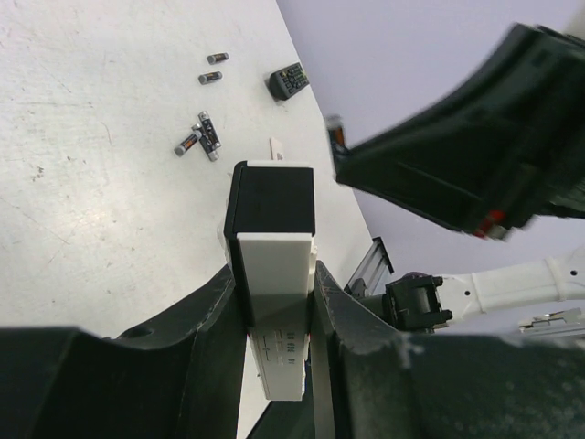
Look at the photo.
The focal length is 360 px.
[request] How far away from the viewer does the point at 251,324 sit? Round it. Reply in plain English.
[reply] In camera coordinates, the point at 251,324 has a depth of 12 cm.
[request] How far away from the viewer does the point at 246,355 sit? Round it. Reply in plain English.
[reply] In camera coordinates, the point at 246,355 has a depth of 35 cm.
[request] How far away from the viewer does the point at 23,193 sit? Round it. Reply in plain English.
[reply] In camera coordinates, the point at 23,193 has a depth of 22 cm.
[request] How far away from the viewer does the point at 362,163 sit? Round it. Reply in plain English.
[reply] In camera coordinates, the point at 362,163 has a depth of 20 cm.
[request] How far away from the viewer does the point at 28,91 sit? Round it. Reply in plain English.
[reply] In camera coordinates, the point at 28,91 has a depth of 25 cm.
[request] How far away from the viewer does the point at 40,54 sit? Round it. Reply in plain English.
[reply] In camera coordinates, the point at 40,54 has a depth of 26 cm.
